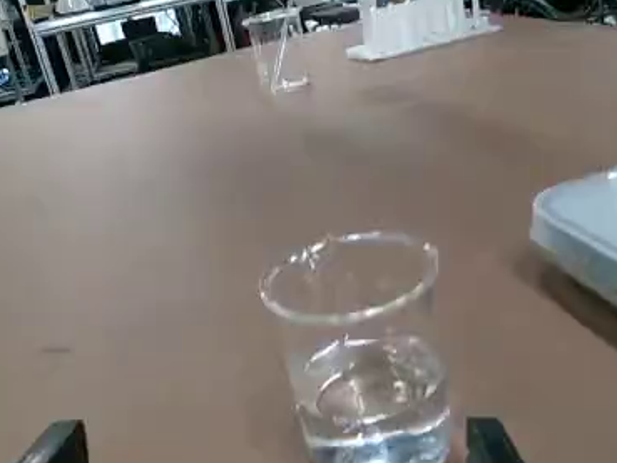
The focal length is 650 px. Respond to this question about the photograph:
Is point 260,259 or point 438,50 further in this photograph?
point 438,50

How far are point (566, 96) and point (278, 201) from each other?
0.975ft

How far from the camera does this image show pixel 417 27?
0.940 meters

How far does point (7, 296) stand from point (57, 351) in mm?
99

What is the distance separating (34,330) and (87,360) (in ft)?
0.202

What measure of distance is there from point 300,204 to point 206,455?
24.2 cm

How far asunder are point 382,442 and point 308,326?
45 mm

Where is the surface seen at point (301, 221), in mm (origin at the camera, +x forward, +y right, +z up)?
(439, -4, 7)

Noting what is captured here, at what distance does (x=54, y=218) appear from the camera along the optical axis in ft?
1.793

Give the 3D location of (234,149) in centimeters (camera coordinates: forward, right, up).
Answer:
(63.7, -7.2, 8.1)

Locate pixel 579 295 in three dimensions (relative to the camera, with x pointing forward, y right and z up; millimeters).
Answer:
(294, 123, -29)

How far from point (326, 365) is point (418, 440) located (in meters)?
0.040

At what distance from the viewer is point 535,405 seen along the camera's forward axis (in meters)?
0.237

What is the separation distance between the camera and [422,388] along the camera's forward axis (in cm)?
20.8

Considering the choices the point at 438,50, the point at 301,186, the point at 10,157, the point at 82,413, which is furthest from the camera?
the point at 438,50

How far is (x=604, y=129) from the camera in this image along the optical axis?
0.483m

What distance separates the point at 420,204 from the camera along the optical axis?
42.4 cm

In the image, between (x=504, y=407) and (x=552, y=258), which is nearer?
(x=504, y=407)

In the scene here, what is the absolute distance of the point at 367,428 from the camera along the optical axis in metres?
0.203

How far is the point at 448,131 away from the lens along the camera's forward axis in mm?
554

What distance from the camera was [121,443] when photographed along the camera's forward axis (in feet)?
0.868

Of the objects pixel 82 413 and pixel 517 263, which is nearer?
pixel 82 413

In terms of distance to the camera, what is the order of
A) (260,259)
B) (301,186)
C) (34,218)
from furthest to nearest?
(34,218) > (301,186) > (260,259)
